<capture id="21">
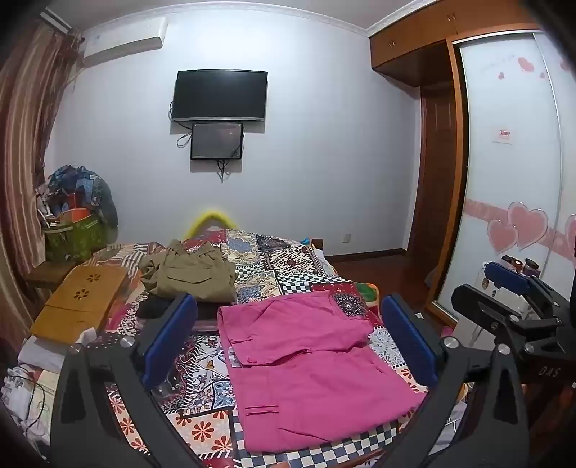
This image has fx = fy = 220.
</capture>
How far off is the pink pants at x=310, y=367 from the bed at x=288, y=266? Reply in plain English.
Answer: The distance is about 0.50 metres.
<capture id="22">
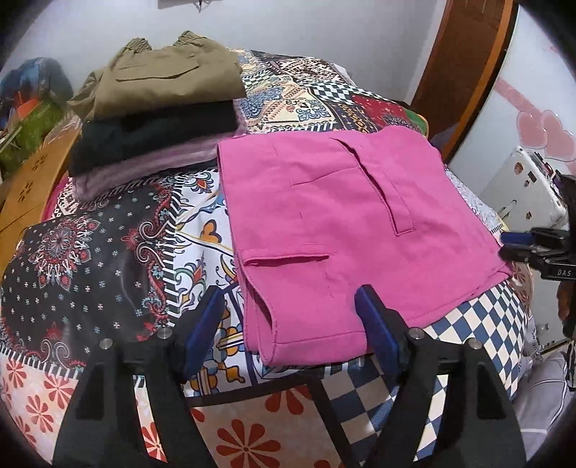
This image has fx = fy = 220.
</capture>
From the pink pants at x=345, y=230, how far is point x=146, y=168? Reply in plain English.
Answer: Just about 0.26 metres.
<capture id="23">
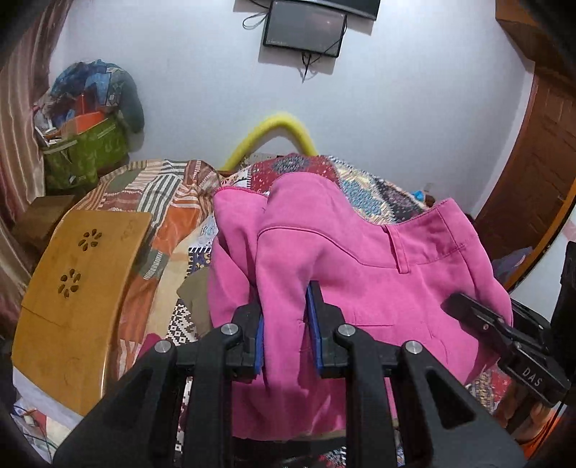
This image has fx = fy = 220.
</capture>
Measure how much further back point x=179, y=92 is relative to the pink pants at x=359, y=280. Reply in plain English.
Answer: About 0.82 metres further away.
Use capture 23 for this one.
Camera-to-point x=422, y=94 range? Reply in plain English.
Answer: About 1.03 metres from the camera.
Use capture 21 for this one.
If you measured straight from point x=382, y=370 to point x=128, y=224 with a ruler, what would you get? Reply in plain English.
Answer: Best guess: 1.95 metres.
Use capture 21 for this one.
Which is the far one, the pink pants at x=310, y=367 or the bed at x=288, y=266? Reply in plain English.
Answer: The bed, by depth.
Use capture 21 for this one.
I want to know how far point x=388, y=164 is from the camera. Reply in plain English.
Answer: Point x=388, y=164 sits about 2.06 metres away.
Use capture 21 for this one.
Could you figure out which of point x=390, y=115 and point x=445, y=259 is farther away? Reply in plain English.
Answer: Point x=390, y=115 lies farther out.
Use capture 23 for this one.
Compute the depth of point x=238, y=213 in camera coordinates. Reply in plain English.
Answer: Around 0.14 metres.
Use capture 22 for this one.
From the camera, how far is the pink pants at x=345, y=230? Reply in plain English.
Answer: Roughly 0.13 metres from the viewpoint.
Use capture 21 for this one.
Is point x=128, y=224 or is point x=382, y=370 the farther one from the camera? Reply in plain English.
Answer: I think point x=128, y=224.
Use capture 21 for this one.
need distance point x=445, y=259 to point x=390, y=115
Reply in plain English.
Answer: That's roughly 1.56 metres.
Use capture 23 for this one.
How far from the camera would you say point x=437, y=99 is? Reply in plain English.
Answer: It's roughly 1.04 metres from the lens.
